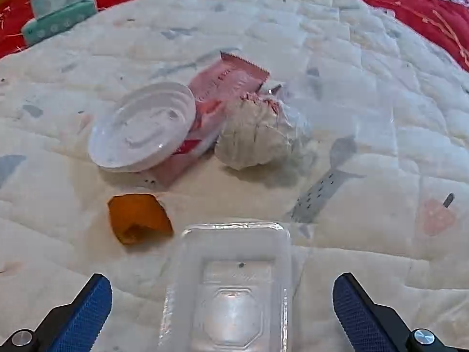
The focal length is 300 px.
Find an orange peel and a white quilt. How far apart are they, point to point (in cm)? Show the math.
Orange peel: at (138, 222), depth ≈ 17.3 cm
White quilt: at (413, 138), depth ≈ 20.6 cm
Offset across the image ≈ 21.9 cm
Depth offset = 20.6 − 17.3 = 3.3 cm
Straight-line distance = √(offset across the image² + depth offset²) = √(21.9² + 3.3²) = 22.1 cm
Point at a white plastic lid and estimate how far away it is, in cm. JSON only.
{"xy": [143, 127], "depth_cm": 23.6}
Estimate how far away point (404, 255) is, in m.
0.147
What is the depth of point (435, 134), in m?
0.213
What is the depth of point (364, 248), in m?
0.154
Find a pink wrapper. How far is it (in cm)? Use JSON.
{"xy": [221, 80], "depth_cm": 24.4}
